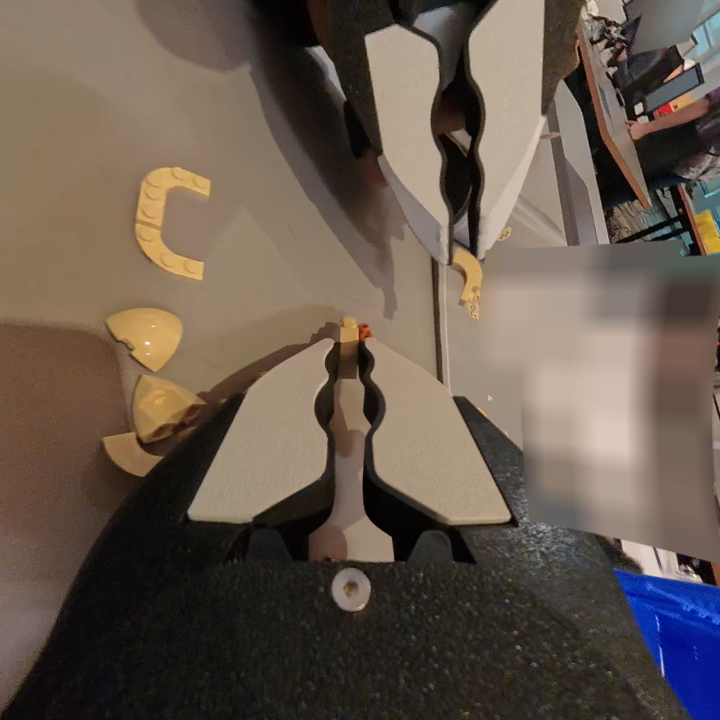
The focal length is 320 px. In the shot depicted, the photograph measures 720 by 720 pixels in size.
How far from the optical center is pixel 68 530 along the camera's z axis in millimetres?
89

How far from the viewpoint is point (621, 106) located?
2498mm

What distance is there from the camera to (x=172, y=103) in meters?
0.142

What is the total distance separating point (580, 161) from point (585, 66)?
2.242 m

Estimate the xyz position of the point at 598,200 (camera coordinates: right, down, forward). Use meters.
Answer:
(0.432, -0.287, 0.611)

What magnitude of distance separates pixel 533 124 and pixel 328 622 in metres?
0.171

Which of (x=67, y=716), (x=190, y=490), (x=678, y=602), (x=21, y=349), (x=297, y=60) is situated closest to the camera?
(x=67, y=716)

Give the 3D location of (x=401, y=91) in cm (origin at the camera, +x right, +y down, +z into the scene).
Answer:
(1.6, -10.6, 13.1)

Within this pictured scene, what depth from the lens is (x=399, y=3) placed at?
125 millimetres

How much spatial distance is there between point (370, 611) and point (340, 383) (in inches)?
4.64

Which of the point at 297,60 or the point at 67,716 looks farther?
the point at 297,60

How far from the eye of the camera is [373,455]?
0.076 m

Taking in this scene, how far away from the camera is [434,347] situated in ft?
0.704

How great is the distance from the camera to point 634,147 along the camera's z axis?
2.424 meters

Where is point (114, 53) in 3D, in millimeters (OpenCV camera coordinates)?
(-100, -124, 131)

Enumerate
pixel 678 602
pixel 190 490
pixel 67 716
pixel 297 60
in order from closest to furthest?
pixel 67 716, pixel 190 490, pixel 678 602, pixel 297 60

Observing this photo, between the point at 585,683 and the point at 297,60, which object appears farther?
the point at 297,60

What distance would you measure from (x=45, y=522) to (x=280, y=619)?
8.8 cm

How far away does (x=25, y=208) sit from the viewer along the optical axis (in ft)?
0.332

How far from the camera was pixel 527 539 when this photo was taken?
0.061 metres

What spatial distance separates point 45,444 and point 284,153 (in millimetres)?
167

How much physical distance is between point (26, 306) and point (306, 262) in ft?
0.352
